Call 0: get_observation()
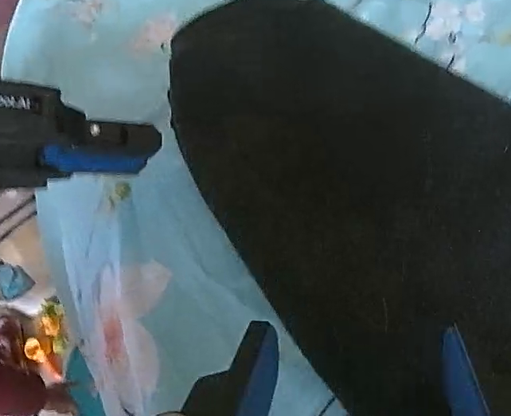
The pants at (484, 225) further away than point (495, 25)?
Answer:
no
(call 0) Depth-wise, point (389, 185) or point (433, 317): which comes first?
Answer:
point (433, 317)
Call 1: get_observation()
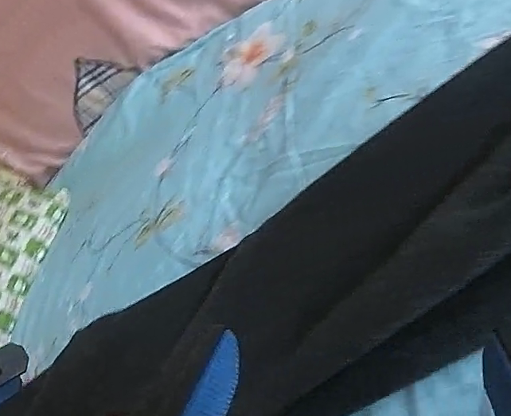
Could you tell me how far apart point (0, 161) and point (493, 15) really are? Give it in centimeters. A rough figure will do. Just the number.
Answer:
90
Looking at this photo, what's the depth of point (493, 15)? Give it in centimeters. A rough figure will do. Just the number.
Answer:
26
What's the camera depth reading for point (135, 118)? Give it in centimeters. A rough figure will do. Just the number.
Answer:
71
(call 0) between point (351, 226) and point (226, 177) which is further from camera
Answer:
point (226, 177)
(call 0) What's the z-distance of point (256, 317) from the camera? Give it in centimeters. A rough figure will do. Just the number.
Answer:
21
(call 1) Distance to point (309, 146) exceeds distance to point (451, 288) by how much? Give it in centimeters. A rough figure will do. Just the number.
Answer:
20
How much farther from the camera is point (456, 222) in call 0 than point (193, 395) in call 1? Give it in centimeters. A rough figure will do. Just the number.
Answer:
9
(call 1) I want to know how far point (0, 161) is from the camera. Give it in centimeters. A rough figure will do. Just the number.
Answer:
87
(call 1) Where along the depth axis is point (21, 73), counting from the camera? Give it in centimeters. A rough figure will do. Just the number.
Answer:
75
